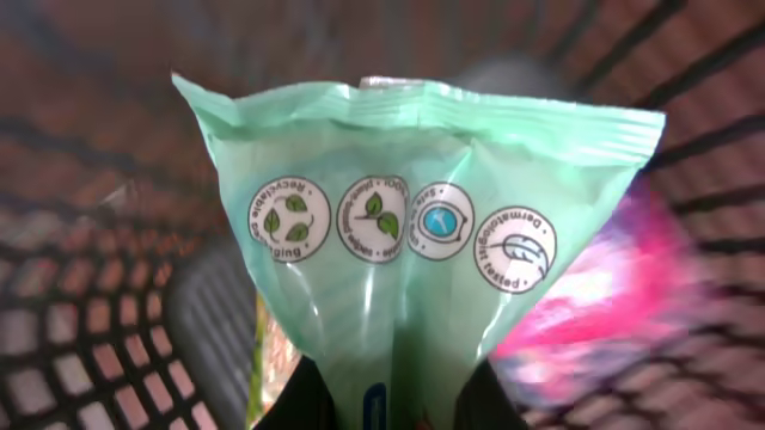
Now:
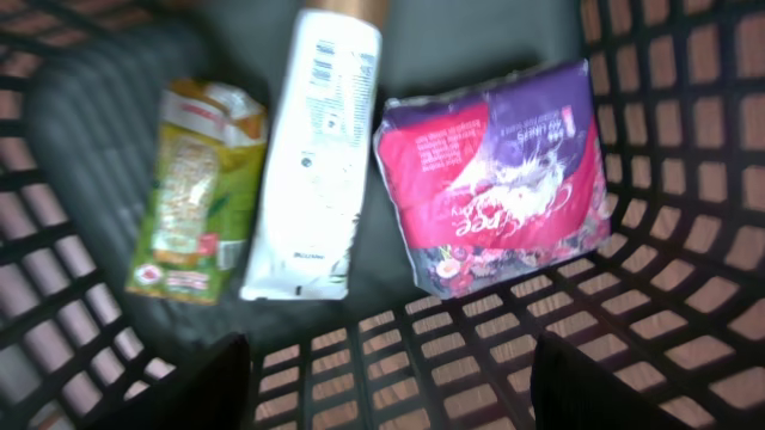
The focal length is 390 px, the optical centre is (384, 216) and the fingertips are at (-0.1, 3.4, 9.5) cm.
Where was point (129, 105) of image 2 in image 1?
[236, 285]
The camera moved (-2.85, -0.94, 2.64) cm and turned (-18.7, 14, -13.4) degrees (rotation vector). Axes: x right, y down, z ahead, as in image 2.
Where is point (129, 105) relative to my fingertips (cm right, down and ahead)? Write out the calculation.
Match in image 1: (236, 285)
Lens distortion: small, but the shift is too small to rely on once the turn is undone
Depth ≈ 24.5 cm
Right of the camera ≈ -16.2 cm
Down from the camera ≈ -7.0 cm
From the fingertips = (right, down, depth) − fingertips = (-16.2, -7.0, 24.5) − (-0.1, 3.4, 9.5) = (-16.1, -10.4, 15.0) cm
If I closed now, would that point be between the fingertips? no
